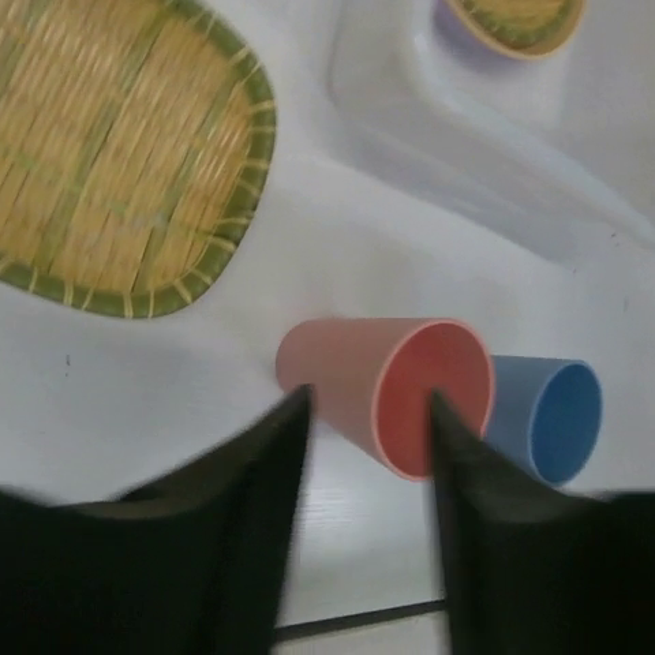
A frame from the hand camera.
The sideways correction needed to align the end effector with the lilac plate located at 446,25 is 0.048 meters right.
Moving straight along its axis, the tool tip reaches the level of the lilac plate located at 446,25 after 0.359 meters.
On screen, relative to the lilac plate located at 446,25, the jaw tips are lower.
